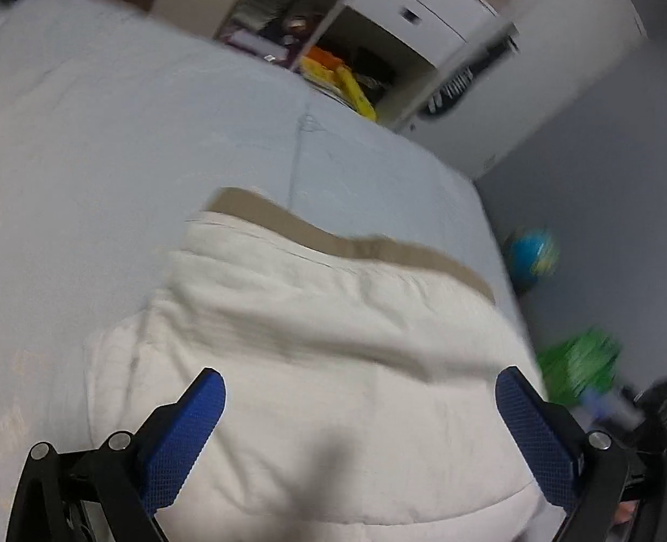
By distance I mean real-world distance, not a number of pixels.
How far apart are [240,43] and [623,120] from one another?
2137mm

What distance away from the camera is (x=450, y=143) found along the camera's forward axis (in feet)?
6.491

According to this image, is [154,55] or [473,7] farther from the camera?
[473,7]

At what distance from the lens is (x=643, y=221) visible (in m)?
1.114

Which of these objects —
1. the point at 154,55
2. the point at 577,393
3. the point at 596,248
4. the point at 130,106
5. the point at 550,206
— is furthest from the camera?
the point at 550,206

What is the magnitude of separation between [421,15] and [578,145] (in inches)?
51.65

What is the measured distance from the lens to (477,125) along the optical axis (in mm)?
1855

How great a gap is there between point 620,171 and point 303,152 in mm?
1807

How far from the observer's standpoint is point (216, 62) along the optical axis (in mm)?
588

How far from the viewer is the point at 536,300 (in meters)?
1.594

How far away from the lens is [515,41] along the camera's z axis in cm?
132.5

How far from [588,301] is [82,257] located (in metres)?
1.880

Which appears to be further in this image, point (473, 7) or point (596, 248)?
point (596, 248)

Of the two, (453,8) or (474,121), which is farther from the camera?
(474,121)

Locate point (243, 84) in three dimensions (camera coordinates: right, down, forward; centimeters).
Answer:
(-19.4, -38.7, 59.5)

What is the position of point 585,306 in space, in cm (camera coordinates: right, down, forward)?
(128.0, 17.4, 132.5)

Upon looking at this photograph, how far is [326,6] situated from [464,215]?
43.69 inches

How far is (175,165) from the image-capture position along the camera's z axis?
15.58 inches

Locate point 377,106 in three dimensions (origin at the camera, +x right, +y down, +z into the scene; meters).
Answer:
(0.211, -0.857, 1.561)

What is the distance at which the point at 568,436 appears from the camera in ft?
0.197

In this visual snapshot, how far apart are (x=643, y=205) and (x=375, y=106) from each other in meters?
1.538

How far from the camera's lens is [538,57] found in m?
1.389

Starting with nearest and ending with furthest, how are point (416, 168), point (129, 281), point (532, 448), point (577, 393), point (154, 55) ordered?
point (532, 448)
point (129, 281)
point (154, 55)
point (416, 168)
point (577, 393)
